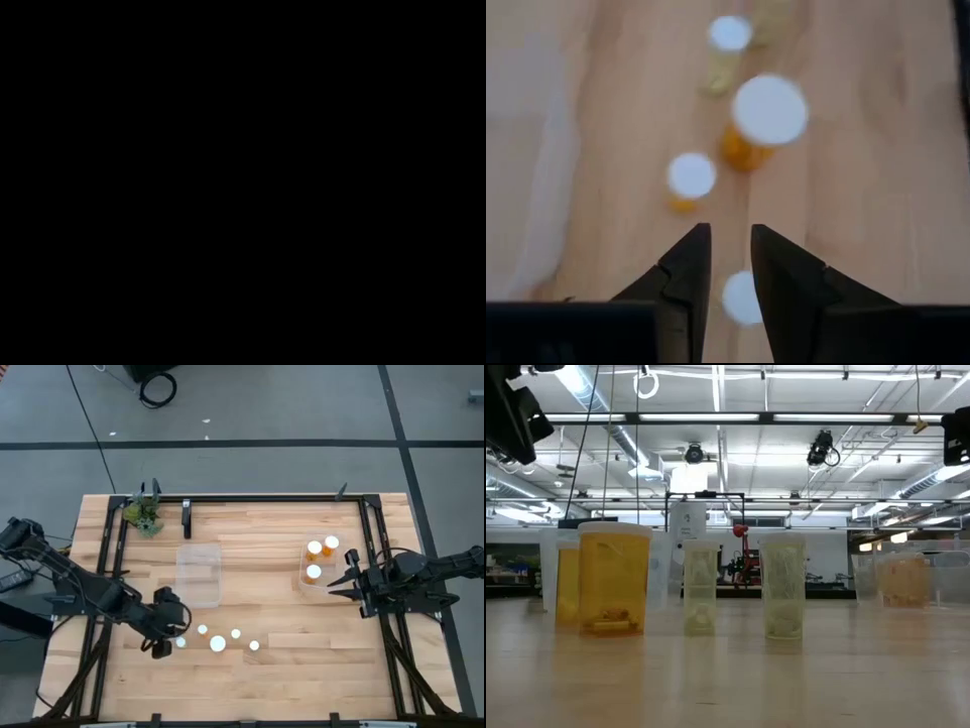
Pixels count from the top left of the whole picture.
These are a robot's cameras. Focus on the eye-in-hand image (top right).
[request] If I want the fingers aimed exactly at the small white-capped bottle at (741,297), how do I shift them without going forward (millimetres)?
[reply] 16 right, 96 down
[request] Determine whether the larger amber bottle at (767,113) is positioned to the right of the gripper in the frame.
[reply] yes
[request] Given the gripper's current pointing direction, how far ahead of the fingertips is the larger amber bottle at (767,113) (millimetres)? Just the number.
[reply] 106
[request] which way in the cam pic up or down so the jaws face the larger amber bottle at (767,113)
[reply] up
